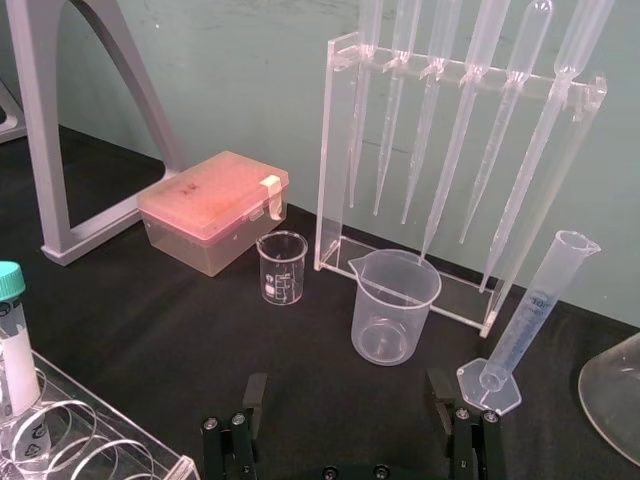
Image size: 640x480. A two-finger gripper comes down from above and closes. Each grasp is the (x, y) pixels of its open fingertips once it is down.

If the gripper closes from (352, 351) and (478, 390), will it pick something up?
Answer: No

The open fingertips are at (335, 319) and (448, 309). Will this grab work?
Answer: Yes

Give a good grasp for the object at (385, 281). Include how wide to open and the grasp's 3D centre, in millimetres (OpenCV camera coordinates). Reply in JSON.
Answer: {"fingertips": [[329, 291], [446, 322]], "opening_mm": 84, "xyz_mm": [44, 42, 277]}

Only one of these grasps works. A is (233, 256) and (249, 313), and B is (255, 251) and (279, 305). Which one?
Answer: B

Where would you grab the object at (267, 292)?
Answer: [[256, 256], [306, 292]]

